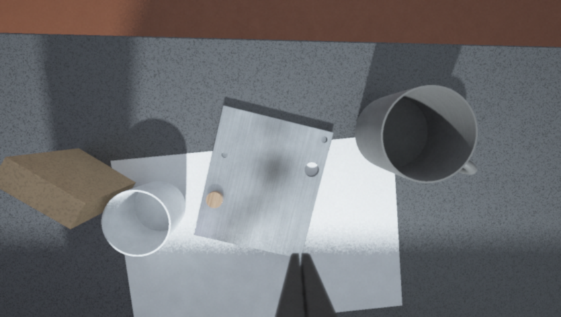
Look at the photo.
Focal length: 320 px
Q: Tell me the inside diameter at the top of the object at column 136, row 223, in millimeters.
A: 69 millimeters
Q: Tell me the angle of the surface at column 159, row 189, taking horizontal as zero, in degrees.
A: 88 deg
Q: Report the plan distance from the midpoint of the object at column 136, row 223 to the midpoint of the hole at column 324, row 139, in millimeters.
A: 225 millimeters
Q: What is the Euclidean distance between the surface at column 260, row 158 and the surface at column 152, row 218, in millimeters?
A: 158 millimeters
